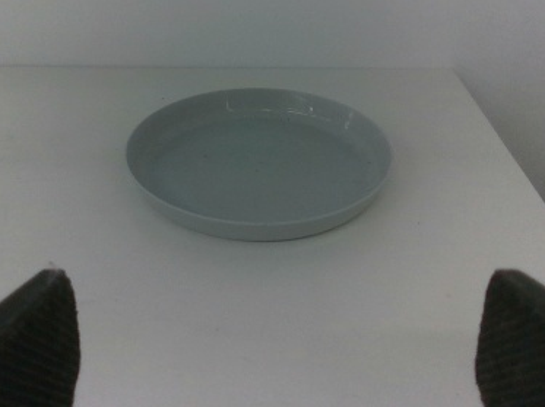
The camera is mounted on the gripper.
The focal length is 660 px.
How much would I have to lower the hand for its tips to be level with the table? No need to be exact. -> The drop is 0.17 meters.
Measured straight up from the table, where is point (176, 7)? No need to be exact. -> It's 0.06 meters up.
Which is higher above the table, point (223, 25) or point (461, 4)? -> Point (461, 4) is higher.
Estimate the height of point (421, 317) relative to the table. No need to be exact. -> It's 0.00 meters up.
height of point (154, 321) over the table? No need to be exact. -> It's 0.00 meters up.
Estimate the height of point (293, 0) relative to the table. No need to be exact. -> Its height is 0.07 meters.
